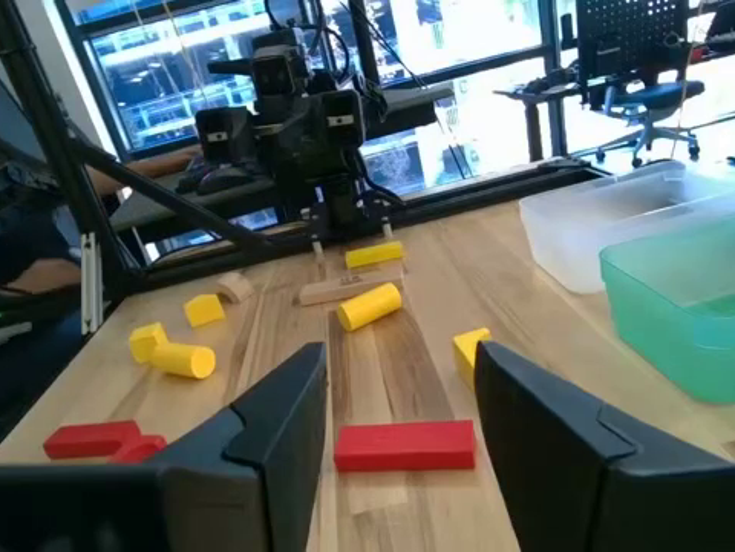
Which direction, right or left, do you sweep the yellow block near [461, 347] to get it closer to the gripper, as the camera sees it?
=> left
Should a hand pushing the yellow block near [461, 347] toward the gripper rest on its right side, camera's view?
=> yes
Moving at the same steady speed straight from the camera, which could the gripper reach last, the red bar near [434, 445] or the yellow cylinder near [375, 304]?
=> the yellow cylinder
